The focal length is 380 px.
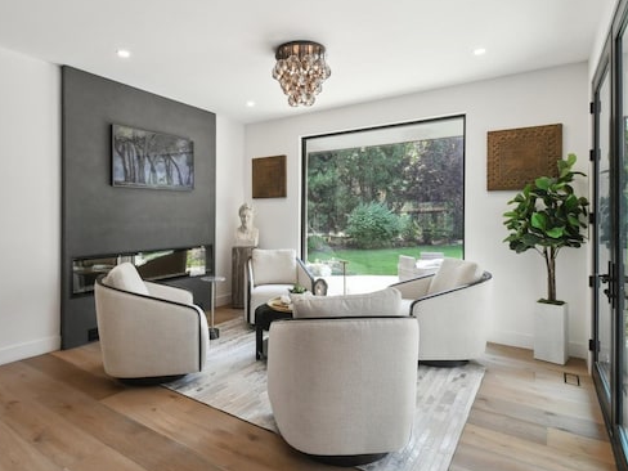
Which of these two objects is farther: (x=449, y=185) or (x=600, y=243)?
(x=449, y=185)

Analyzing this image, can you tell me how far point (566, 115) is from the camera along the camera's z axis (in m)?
3.69

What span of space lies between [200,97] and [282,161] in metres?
1.45

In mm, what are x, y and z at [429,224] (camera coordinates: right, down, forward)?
(1339, -134, 4532)

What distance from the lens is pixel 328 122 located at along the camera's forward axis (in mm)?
5041

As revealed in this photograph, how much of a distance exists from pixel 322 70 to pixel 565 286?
302 centimetres

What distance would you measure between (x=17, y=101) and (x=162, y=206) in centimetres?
176

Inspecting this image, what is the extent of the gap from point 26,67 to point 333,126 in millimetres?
3383

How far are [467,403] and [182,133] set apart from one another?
419 cm

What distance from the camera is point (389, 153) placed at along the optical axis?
15.8ft

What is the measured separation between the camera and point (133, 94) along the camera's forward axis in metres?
4.07

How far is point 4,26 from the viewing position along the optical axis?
266 cm

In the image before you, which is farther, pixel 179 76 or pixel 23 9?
pixel 179 76

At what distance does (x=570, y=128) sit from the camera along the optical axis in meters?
3.67

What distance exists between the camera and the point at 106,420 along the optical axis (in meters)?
2.35

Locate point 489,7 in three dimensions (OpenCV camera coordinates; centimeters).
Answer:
(119, -156, 261)

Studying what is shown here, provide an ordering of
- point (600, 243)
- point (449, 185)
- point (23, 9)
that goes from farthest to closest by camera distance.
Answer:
point (449, 185) > point (600, 243) > point (23, 9)

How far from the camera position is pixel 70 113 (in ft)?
11.5

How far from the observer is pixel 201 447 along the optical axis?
212 cm

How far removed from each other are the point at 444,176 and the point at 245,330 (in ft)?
9.46

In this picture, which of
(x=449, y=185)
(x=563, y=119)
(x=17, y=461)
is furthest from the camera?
(x=449, y=185)

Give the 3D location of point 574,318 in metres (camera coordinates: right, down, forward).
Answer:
(2.42, 0.77, 3.72)
